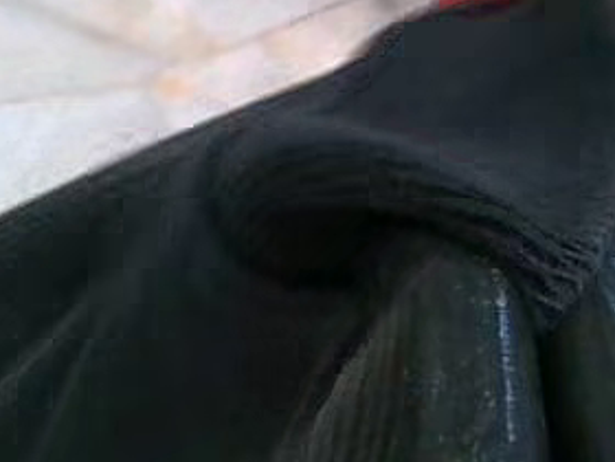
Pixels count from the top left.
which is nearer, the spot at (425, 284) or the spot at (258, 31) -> The spot at (425, 284)
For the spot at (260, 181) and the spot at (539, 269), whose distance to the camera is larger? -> The spot at (260, 181)
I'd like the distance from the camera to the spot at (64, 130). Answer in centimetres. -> Around 96.2 centimetres
